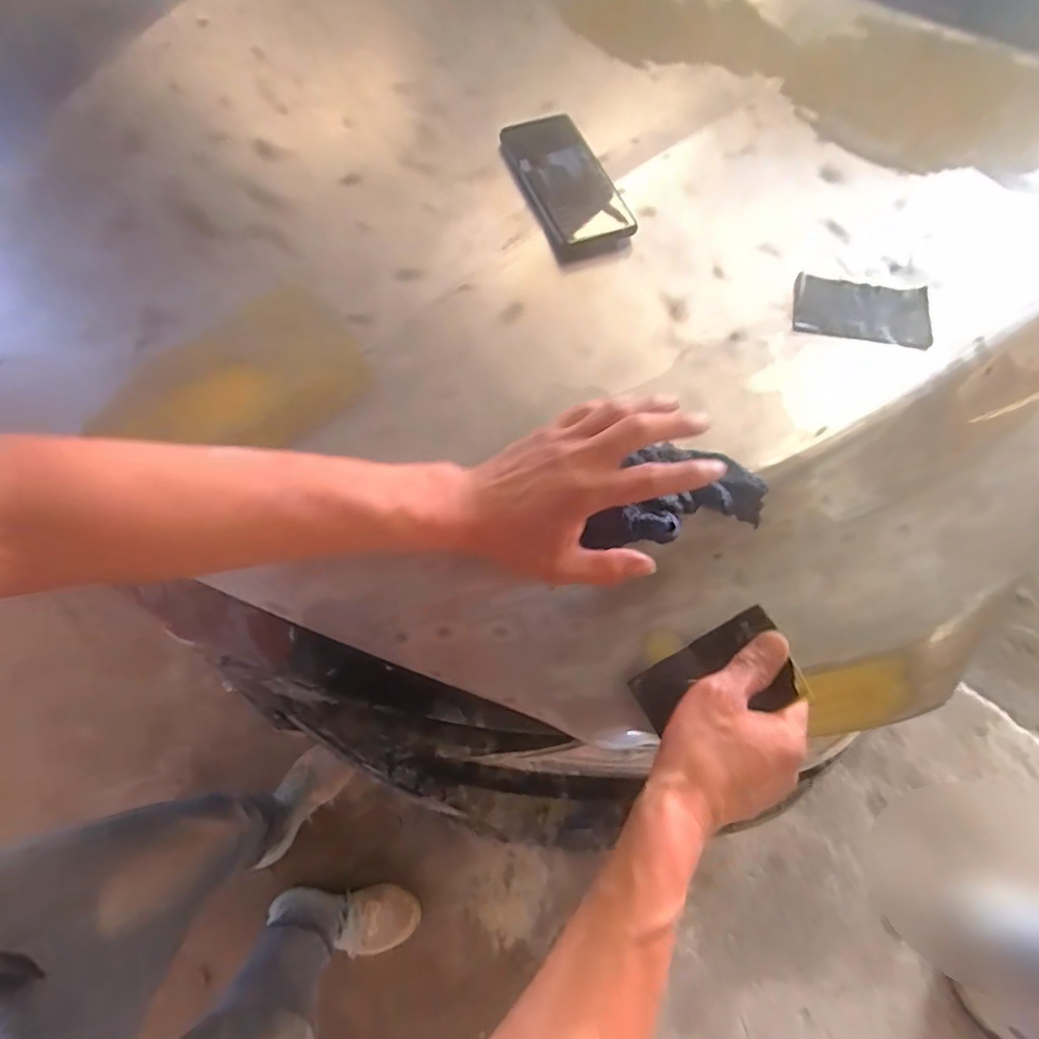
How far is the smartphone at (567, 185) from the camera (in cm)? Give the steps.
Edge pixels: (531, 119), (602, 241)
Actual span across the view ≈ 13.7 cm
Apparent span = √((602 − 531)² + (241 − 119)²) = 141 px
Focal length ≈ 560 px
Depth = focal length × actual span ÷ apparent span = 560 × 13.7 ÷ 141 = 54.4 cm
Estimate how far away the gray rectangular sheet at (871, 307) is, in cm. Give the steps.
Edge pixels: (792, 303), (930, 319)
Actual span across the view ≈ 12.7 cm
Apparent span = √((930 − 792)² + (319 − 303)²) = 139 px
Depth = focal length × actual span ÷ apparent span = 560 × 12.7 ÷ 139 = 51.2 cm
